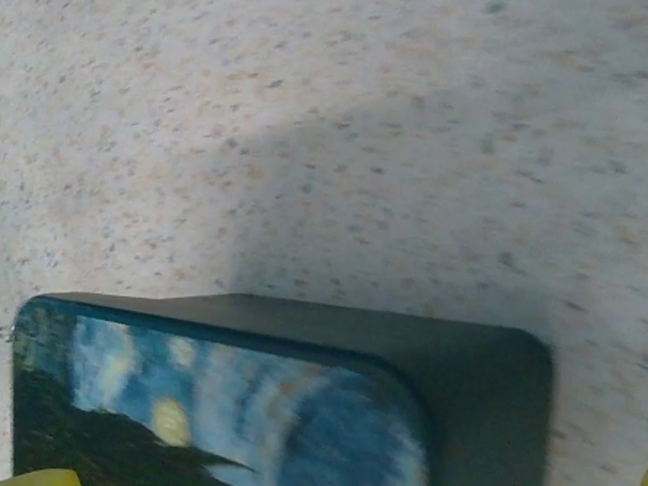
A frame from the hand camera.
measured distance the point at x=604, y=362 to the lid @ x=245, y=469 (centimeters) = 9.0
measured distance the point at x=137, y=412 to the point at x=63, y=431 (centimeters) = 3.2
measured distance the point at x=308, y=189 to the point at x=348, y=403 (centimeters) = 11.0
measured distance the point at x=45, y=307 to the point at x=444, y=254 (centimeters) = 10.7
the lid @ x=245, y=469 depth from viewpoint (centimeters) = 10.5
the point at x=63, y=431 distance from viewpoint (centimeters) = 14.2
the point at x=444, y=254 observed depth (centimeters) = 16.2
